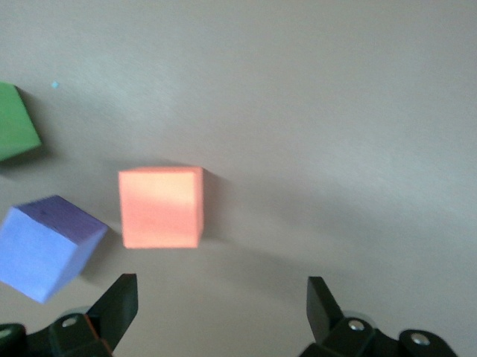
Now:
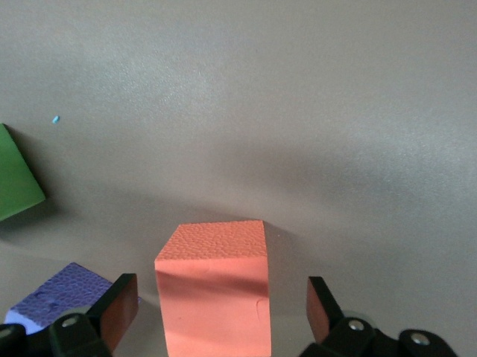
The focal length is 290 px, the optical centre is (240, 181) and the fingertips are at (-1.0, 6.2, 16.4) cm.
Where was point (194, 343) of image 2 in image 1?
[144, 235]
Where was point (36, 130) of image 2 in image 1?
[38, 91]
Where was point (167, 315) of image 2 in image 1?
[125, 214]
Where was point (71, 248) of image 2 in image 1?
[56, 183]
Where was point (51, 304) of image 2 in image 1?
[41, 212]
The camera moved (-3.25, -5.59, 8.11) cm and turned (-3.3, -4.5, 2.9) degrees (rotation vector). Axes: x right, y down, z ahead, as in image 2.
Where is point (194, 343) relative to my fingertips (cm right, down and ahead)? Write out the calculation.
Same point in image 1: (144, 235)
Lens distortion: small
Without the rotation = (144, 235) rotated by (3.3, 4.5, -2.9) degrees = (172, 221)
Shift in y = 221 − 343 = -122 px
Pixels from centre = 221 − 181 = 40 px
Depth = (focal length × move down − pixels from centre × move ahead) ÷ shift = (290 × (-5.59) − 40 × 8.11) ÷ (-122) = (-1621.1 − 324.4) ÷ (-122) = -1945.5 ÷ (-122) = 15.9 cm
Right of the camera = (x − centre x) × depth ÷ focal length = (194 − 240) × 15.9 ÷ 290 = -2.5 cm
Down from the camera = (y − centre y) × depth ÷ focal length = (343 − 181) × 15.9 ÷ 290 = 8.9 cm
From the fingertips = (right, down, depth) − fingertips = (-2.5, 8.9, 15.9) − (-1.0, 6.2, 16.4) = (-1.5, 2.7, -0.5) cm
Between the fingers? no
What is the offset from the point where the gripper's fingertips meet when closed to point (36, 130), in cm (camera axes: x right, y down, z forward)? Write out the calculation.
Same point in image 1: (38, 91)
Lens distortion: small
Without the rotation = (38, 91) rotated by (3.3, 4.5, -2.9) degrees = (62, 87)
Shift in y = 87 − 130 = -43 px
Pixels from centre = 87 − 181 = -94 px
Depth = (focal length × move down − pixels from centre × move ahead) ÷ shift = (290 × (-5.59) − (-94) × 8.11) ÷ (-43) = (-1621.1 − (-762.34)) ÷ (-43) = -858.76 ÷ (-43) = 20.0 cm
Right of the camera ≈ -14.3 cm
Down from the camera ≈ -3.6 cm
From the fingertips = (right, down, depth) − fingertips = (-14.3, -3.6, 20.0) − (-1.0, 6.2, 16.4) = (-13.3, -9.8, 3.6) cm
Between the fingers? no
